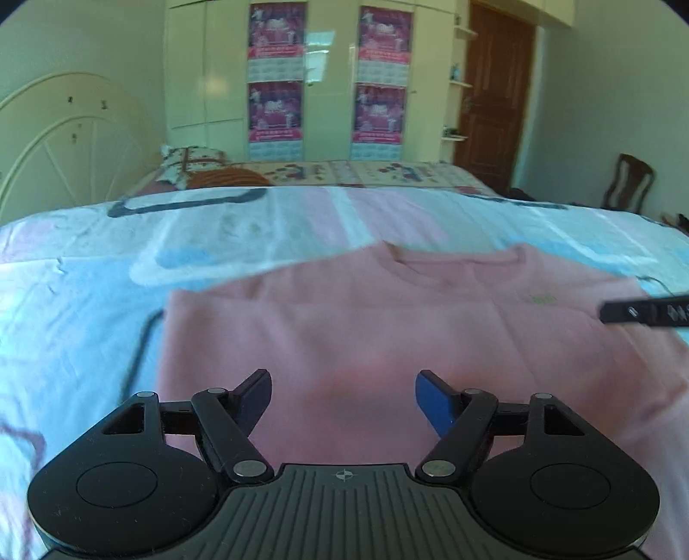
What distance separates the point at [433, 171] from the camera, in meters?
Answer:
~1.712 m.
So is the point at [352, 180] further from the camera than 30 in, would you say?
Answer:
Yes.
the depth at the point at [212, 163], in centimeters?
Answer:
~133.7 cm.
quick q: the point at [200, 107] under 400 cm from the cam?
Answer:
Yes.
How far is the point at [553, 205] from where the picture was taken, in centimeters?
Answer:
~50.4 cm.
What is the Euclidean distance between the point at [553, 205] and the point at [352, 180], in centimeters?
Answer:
~109.4 cm.
